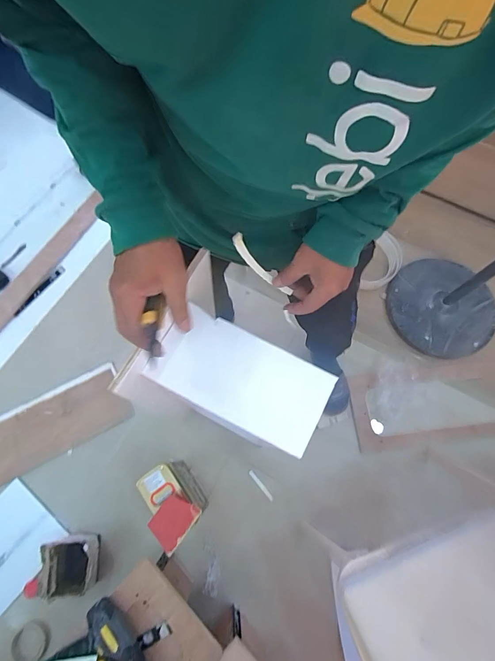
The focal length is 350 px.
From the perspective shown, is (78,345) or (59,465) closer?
(59,465)

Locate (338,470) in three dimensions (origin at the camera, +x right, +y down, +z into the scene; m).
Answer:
(0.280, 0.433, 1.076)

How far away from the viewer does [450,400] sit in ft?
3.672

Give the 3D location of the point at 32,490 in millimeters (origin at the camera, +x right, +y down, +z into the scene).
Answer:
(-641, 475, 1038)

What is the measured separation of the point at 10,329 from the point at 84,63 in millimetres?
1155

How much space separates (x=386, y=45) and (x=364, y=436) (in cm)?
106.6

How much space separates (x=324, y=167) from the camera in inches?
11.67

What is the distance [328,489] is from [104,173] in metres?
1.030

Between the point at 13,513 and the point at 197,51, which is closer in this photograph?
the point at 197,51

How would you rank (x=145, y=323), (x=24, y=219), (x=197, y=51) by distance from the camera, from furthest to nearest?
1. (x=24, y=219)
2. (x=145, y=323)
3. (x=197, y=51)

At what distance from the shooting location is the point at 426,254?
4.809ft

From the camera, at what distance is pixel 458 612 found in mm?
653

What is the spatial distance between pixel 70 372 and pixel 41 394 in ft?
0.351

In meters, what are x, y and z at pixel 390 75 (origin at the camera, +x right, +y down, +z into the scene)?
(0.085, -0.151, 0.206)

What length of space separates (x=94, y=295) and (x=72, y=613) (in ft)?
3.100

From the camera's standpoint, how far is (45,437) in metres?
1.093

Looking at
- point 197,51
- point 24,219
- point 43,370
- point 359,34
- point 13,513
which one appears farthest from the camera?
point 24,219

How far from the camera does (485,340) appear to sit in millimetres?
1194

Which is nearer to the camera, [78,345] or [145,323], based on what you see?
[145,323]

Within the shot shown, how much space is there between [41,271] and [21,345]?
10.89 inches

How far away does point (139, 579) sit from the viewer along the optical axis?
74.0 centimetres

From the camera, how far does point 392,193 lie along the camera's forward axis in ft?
1.170

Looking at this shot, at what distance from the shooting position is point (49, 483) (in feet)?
3.443
